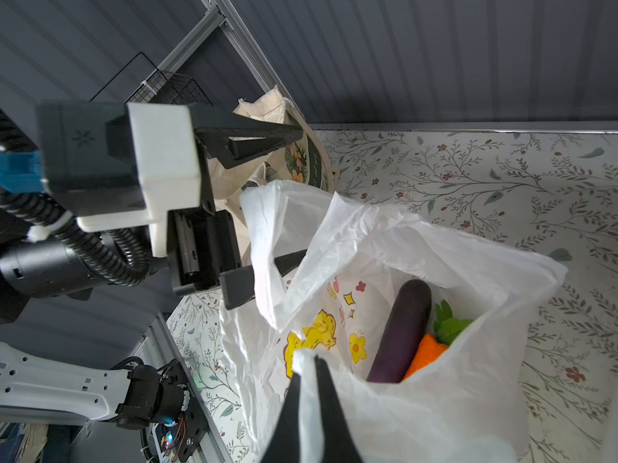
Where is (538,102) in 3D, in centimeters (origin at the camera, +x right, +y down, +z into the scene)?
(39.8, -21.1, 43.9)

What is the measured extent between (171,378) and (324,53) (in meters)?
0.802

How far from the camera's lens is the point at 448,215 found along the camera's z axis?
448 millimetres

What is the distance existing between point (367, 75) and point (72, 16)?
62.5cm

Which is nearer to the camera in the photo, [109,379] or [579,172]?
[579,172]

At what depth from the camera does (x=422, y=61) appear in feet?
1.637

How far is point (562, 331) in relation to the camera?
0.988 ft

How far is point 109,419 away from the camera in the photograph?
45.1 centimetres

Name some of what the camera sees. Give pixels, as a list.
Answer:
- plastic bag [417,248]

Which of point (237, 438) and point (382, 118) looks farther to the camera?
point (382, 118)

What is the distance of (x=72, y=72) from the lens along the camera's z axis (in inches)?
21.40

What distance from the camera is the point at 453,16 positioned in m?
0.410

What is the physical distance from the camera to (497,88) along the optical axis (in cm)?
46.0

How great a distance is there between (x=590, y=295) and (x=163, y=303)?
36.56 inches

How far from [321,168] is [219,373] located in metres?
0.453

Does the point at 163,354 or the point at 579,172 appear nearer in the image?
the point at 579,172

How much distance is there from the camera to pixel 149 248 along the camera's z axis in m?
0.176

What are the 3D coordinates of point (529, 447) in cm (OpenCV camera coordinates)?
(22.6, 20.7, 26.8)
